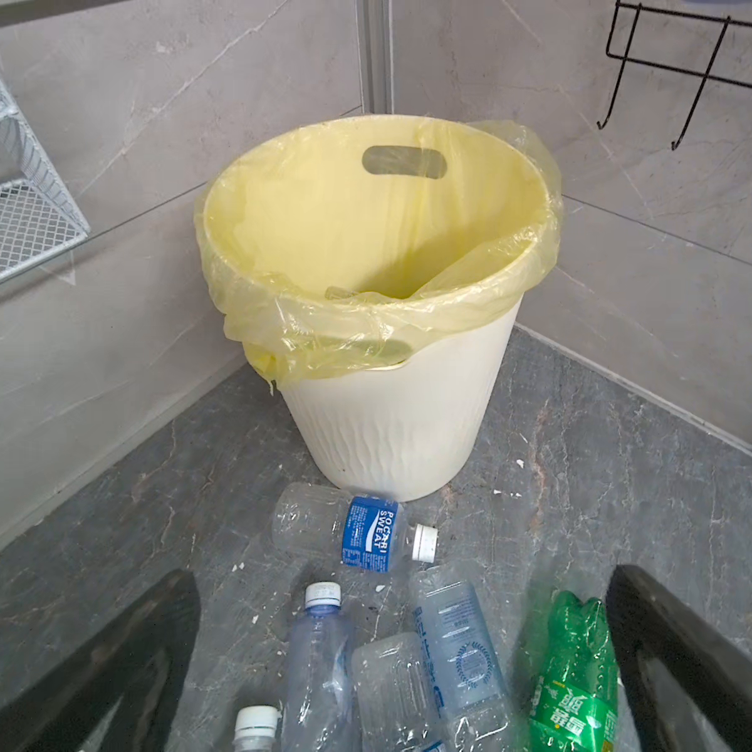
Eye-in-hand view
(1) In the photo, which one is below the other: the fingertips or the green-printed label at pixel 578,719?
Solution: the green-printed label at pixel 578,719
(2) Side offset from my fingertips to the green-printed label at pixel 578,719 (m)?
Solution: right: 0.130 meters
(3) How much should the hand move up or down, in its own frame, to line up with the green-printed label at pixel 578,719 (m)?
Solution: down: 0.276 meters
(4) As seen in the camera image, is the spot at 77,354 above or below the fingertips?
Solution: above
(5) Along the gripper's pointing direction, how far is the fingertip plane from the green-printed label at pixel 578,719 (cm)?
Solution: 10.2 centimeters
